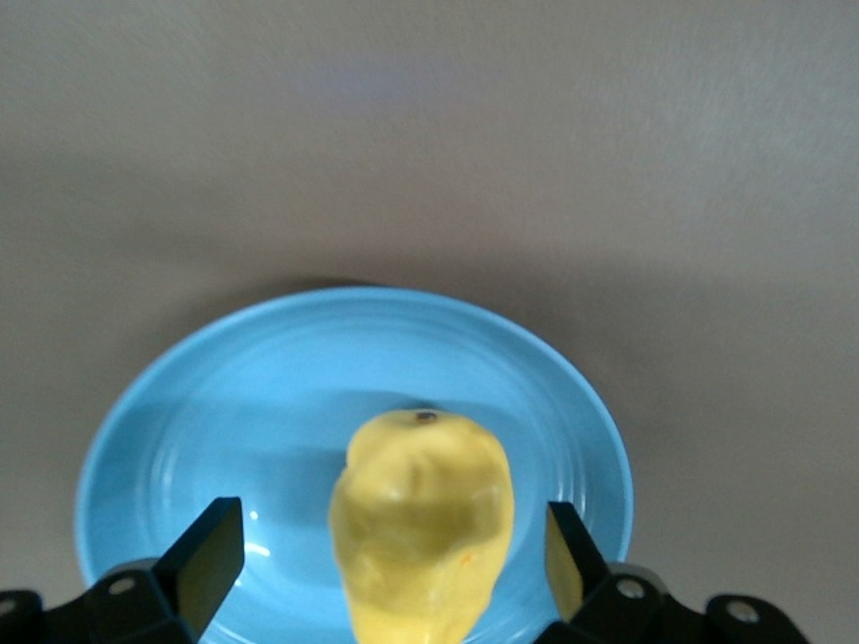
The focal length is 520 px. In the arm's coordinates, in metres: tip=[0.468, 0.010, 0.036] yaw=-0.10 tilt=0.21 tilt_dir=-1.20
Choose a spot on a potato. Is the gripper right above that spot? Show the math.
Potato: pixel (423, 517)
Where the gripper would land: (398, 513)
Error right in the image: about 0.006 m
Error up in the image: about 0.006 m
Image right, in the arm's axes = (cos(yaw), sin(yaw)) = (cos(-0.10), sin(-0.10)) = (0.995, -0.100)
Image up, in the arm's axes = (-sin(yaw), cos(yaw)) = (0.100, 0.995)
Move = error right * image right + error up * image up = 0.006 * (0.995, -0.100) + 0.006 * (0.100, 0.995) = (0.007, 0.005) m
New position = tip + move = (0.468, 0.010) + (0.007, 0.005) = (0.475, 0.015) m
Distance to move = sqrt(0.007^2 + 0.005^2) = 0.009 m
Lined up (within 0.02 m)? 0.009 < 0.02, so yes
